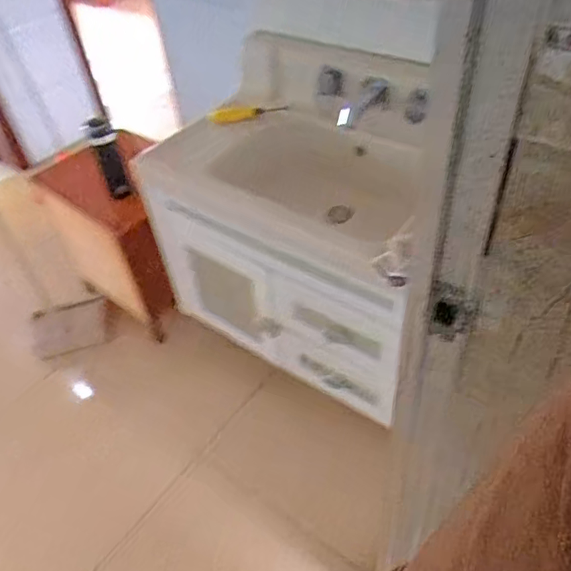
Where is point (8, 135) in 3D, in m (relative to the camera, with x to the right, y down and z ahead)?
(-1.283, -0.693, 2.454)

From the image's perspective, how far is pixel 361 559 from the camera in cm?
121.4

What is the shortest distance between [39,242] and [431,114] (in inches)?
46.74

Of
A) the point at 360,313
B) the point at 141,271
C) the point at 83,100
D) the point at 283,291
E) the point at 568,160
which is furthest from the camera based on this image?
the point at 83,100

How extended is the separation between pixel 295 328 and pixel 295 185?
0.416 m

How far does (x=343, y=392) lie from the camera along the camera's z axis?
1.278 m

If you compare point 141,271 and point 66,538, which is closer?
point 66,538

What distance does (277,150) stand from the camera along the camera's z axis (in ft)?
4.285

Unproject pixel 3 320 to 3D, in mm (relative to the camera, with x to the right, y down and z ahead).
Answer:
(-904, 111, 1697)

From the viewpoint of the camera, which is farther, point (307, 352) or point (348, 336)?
point (307, 352)

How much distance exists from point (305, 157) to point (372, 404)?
61.3cm

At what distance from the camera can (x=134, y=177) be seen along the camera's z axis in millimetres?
1239

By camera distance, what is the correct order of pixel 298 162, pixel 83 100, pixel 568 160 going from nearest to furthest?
pixel 568 160
pixel 298 162
pixel 83 100

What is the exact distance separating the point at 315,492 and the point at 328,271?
1.936 ft

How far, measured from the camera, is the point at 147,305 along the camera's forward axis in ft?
5.348

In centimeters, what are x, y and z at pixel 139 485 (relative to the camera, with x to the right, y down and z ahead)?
(-39.1, 53.4, 141.4)

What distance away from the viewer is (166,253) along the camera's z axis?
52.40 inches

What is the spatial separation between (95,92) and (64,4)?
0.362 m

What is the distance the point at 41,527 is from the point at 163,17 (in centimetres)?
134.9

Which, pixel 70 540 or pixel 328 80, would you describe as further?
pixel 70 540

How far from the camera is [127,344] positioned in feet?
5.494

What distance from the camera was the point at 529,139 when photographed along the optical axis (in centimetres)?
34.5

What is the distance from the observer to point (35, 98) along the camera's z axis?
7.060 ft
